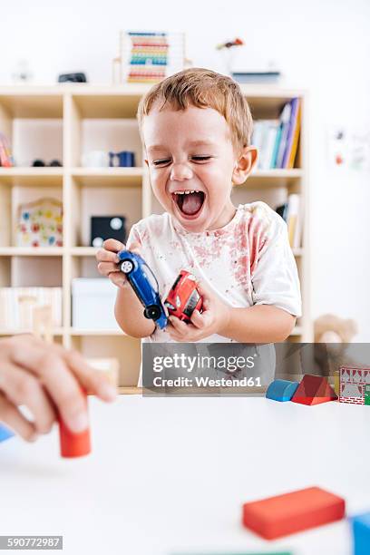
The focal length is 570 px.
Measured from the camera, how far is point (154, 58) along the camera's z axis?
2328 mm

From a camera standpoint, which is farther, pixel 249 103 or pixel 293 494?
pixel 249 103

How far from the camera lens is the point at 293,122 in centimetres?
235

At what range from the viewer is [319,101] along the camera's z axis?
8.76ft

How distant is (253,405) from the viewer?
0.59 meters

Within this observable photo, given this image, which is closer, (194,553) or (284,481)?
(194,553)

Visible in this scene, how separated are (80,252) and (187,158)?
167 cm

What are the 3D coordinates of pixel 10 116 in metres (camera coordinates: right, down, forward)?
(-0.79, -0.73, 2.61)

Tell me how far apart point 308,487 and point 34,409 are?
16 centimetres

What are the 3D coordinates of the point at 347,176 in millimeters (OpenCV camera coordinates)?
(756, -470, 2666)

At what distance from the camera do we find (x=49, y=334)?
82.0 inches

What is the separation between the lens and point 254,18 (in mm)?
2650

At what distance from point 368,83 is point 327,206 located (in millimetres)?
607

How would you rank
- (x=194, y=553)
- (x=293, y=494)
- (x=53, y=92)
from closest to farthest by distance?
(x=194, y=553), (x=293, y=494), (x=53, y=92)

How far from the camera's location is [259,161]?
7.89 feet

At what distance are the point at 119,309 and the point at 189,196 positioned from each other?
0.20 meters

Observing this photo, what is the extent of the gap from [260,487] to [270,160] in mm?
2161

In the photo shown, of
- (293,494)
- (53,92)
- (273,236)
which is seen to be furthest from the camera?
(53,92)

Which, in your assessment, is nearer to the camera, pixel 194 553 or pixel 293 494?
pixel 194 553

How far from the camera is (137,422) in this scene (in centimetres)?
52

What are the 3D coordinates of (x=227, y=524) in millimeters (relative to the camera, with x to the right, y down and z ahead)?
(22, 129, 299)

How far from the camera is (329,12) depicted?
2.67m

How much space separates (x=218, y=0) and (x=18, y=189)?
4.15ft
